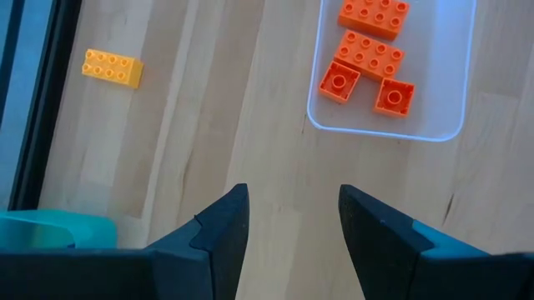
Pulling a string tight with the four-stud red-orange block at (338, 83) as the anchor and the eight-stud orange block at (110, 67) as the far end, which way does it stretch in the image, left or right? Answer in JSON.

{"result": "left"}

In the camera's view, should the gripper head right or left to get from the eight-stud orange block at (110, 67) to the four-stud red-orange block at (338, 83)? Answer in JSON.

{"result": "right"}

